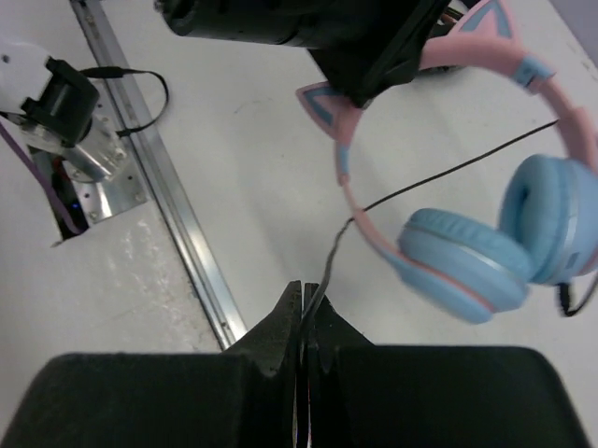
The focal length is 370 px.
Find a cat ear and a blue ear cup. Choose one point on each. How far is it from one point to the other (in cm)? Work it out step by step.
Cat ear: at (489, 18), depth: about 26.3 cm
Blue ear cup: at (476, 259), depth: about 23.3 cm
Difference in the image plane: about 17.3 cm
Depth difference = 26.3 - 23.3 = 3.0 cm
Total distance = sqrt(difference in the image plane^2 + depth difference^2) = sqrt(17.3^2 + 3.0^2) = 17.6 cm
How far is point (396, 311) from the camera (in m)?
0.497
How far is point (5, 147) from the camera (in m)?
0.496
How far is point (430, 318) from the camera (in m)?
0.498
